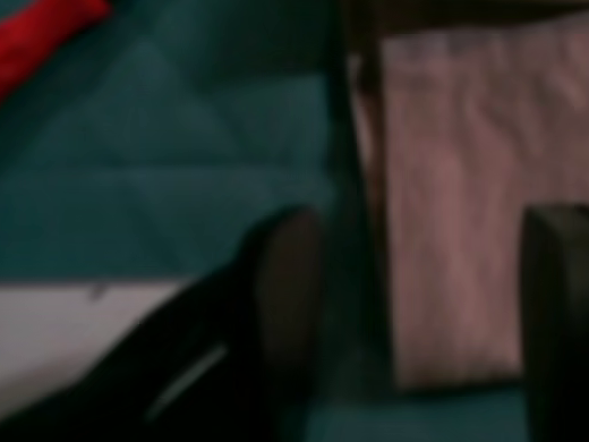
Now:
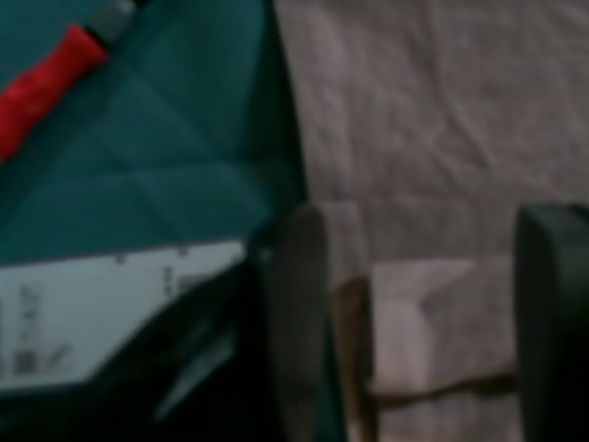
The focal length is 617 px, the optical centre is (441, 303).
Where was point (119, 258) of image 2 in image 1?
[94, 293]
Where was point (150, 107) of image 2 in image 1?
[157, 83]
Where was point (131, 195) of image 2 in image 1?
[122, 200]
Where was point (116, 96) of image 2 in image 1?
[115, 66]
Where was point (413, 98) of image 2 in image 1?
[515, 96]
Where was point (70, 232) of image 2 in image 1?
[38, 244]
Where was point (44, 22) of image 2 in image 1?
out of view
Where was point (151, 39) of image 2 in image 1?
out of view
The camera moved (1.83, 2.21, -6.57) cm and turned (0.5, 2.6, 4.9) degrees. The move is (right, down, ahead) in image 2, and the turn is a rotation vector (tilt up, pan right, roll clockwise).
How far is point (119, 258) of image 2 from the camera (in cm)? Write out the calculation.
In image 1: (94, 293)
Lens distortion: small
Corrected for the turn = (94, 293) rotated by (-0.5, -2.6, -4.9) degrees = (57, 330)
Disparity in y = 330 - 258 = 72 px
Pixels from centre = 330 - 303 = 27 px
Depth = (focal length · move down - pixels from centre · move ahead) / disparity = (617 · 2.21 - 27 · (-6.57)) / 72 = (1363.57 - (-177.39)) / 72 = 1540.96 / 72 = 21.4 cm
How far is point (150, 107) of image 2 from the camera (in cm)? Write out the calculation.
In image 1: (157, 83)
Lens distortion: small
Corrected for the turn = (157, 83) rotated by (-0.5, -2.6, -4.9) degrees = (105, 111)
Disparity in x = 105 - 150 = -45 px
Pixels from centre = 105 - 441 = -336 px
Depth = (focal length · move right - pixels from centre · move ahead) / disparity = (617 · 1.83 - (-336) · (-6.57)) / (-45) = (1129.11 - 2207.52) / (-45) = -1078.41 / (-45) = 24.0 cm
